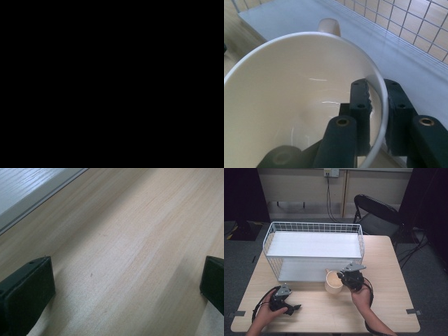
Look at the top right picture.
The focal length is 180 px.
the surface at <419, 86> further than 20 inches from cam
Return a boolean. False
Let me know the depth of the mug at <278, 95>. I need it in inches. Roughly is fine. 7 inches.
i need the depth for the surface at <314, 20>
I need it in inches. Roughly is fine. 12 inches.
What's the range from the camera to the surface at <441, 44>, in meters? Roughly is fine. 0.28 meters.
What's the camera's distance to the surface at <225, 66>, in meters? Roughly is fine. 0.27 meters.
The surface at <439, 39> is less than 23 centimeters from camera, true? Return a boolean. False
